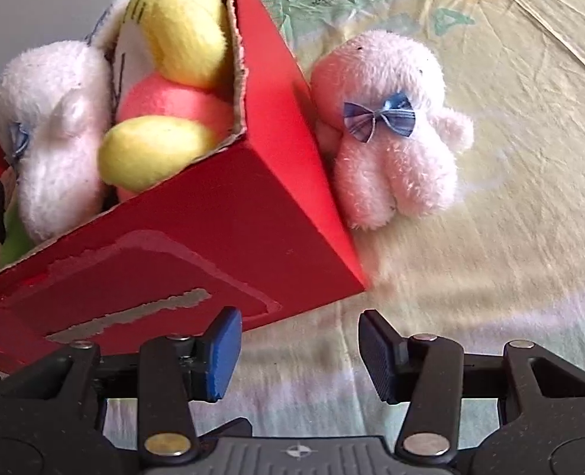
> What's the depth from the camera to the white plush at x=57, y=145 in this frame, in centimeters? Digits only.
17.9
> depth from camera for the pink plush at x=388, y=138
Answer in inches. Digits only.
9.2
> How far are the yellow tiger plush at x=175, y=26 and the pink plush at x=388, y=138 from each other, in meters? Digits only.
0.127
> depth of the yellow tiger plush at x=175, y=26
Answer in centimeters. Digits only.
17.2
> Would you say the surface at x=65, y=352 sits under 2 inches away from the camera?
No
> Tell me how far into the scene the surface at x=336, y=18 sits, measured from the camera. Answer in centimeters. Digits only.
38.5
